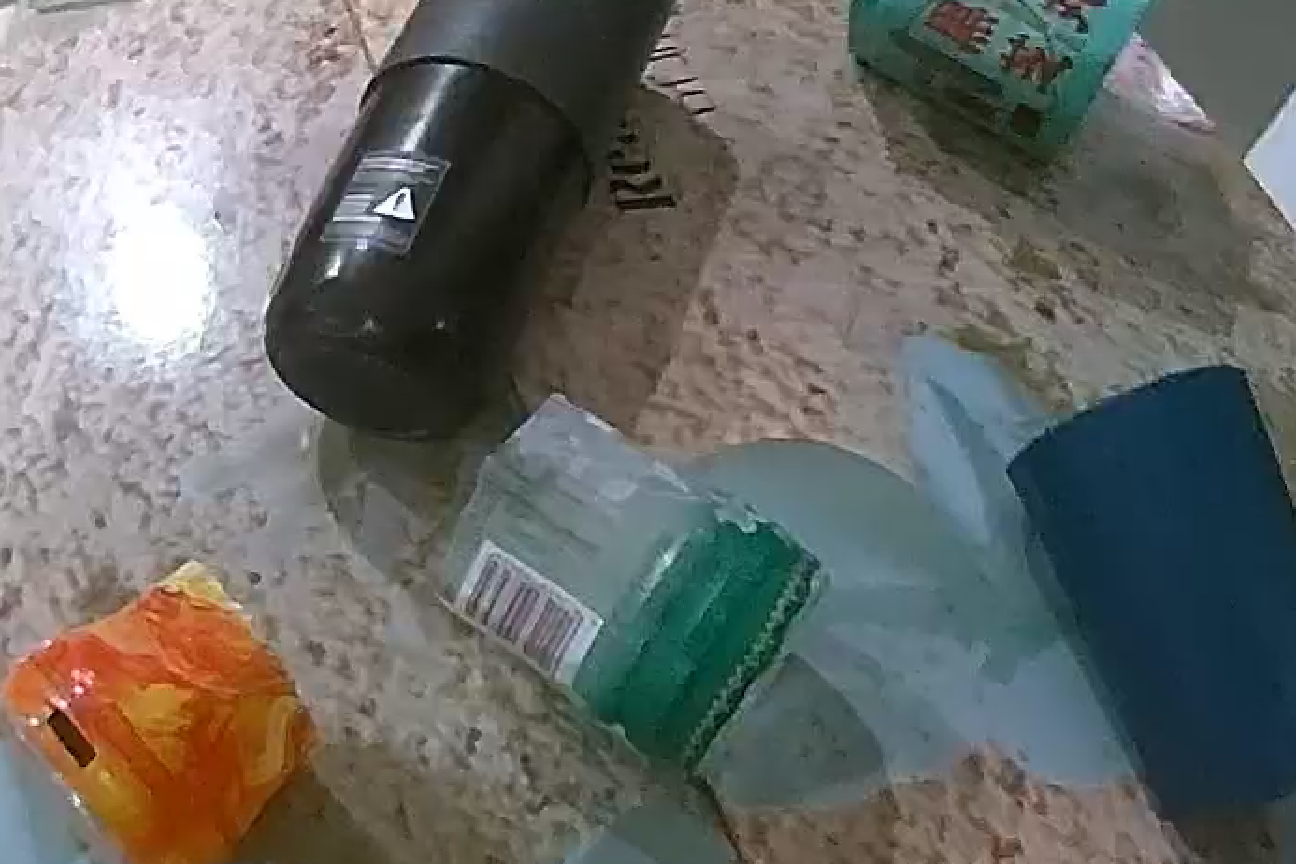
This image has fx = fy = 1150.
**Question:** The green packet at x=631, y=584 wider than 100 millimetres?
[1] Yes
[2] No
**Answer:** [2] No

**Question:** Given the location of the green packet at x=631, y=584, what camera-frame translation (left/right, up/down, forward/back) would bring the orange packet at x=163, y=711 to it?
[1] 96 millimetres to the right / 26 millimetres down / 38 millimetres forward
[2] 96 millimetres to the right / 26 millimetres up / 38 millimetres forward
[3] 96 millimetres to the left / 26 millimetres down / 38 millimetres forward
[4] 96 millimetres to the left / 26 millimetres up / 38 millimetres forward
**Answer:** [2] 96 millimetres to the right / 26 millimetres up / 38 millimetres forward

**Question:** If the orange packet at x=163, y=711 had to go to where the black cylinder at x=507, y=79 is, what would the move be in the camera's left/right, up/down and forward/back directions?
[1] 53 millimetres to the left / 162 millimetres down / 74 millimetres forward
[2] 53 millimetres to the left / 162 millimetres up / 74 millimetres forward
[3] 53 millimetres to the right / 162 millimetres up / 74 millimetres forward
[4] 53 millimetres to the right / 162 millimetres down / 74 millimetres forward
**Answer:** [3] 53 millimetres to the right / 162 millimetres up / 74 millimetres forward

